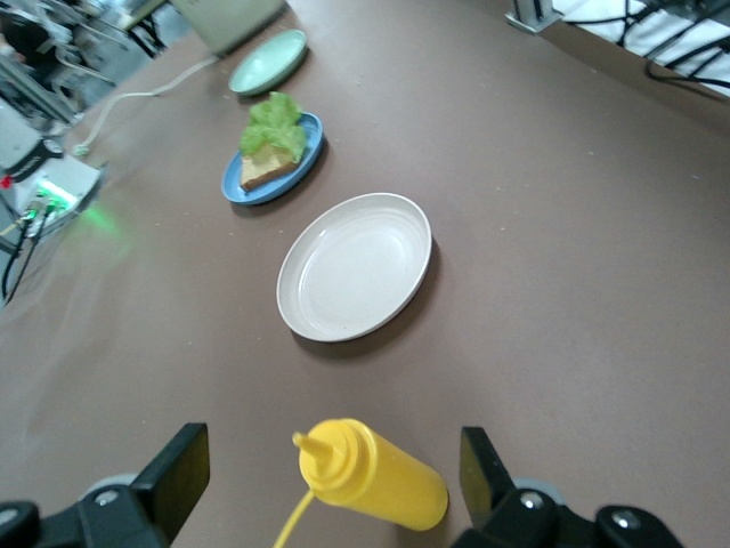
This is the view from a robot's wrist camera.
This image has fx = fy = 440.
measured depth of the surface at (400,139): 62cm
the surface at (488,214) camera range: 48cm
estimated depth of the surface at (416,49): 74cm
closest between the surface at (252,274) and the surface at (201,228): the surface at (252,274)
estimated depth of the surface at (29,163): 101cm
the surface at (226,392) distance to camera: 51cm
